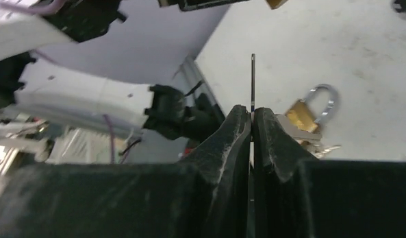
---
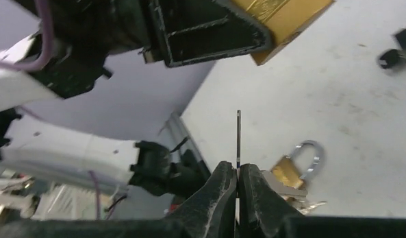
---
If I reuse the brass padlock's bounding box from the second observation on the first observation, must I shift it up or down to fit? up
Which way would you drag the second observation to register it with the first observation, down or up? up
